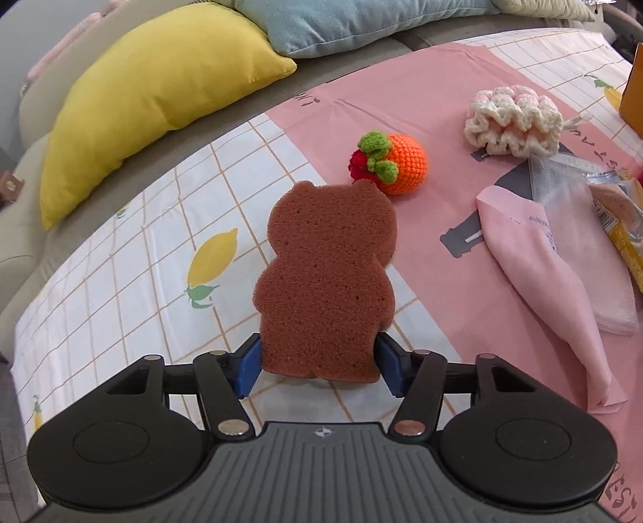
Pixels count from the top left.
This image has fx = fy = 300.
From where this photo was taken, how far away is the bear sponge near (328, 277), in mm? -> Somewhere near 145 mm.
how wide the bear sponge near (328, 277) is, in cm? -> Looks like 6.6 cm.
